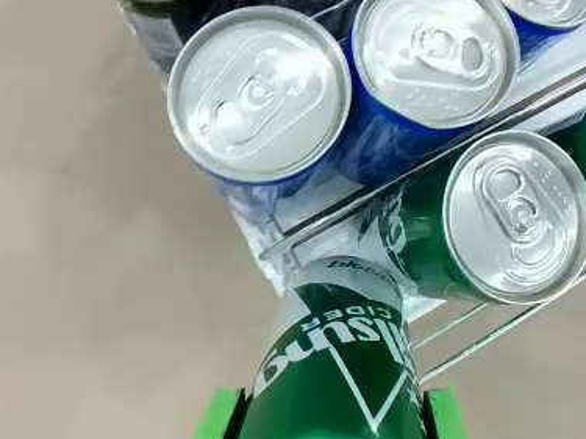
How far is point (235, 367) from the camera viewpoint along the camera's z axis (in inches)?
11.53

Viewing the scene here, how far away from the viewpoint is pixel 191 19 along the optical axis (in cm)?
19.6

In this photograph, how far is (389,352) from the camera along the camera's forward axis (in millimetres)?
137

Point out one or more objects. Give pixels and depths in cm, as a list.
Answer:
- green can (332, 406): 10.8 cm

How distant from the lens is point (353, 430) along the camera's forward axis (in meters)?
0.100

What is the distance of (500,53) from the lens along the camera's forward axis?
0.528 ft

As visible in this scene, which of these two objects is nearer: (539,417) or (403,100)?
(403,100)

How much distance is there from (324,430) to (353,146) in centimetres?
12.3

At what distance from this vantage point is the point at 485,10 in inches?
6.36

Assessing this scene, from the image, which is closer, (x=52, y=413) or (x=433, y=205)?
(x=433, y=205)

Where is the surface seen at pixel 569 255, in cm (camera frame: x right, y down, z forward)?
(8.5, 1.0, 15.8)

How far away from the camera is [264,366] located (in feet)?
0.460

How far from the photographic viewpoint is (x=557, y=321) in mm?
296

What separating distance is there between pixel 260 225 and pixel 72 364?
0.132 meters

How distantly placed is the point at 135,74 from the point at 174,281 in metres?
0.118

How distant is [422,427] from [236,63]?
109mm

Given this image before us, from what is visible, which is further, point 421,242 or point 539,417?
point 539,417

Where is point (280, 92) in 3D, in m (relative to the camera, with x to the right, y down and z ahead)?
(-0.004, -0.036, 0.156)
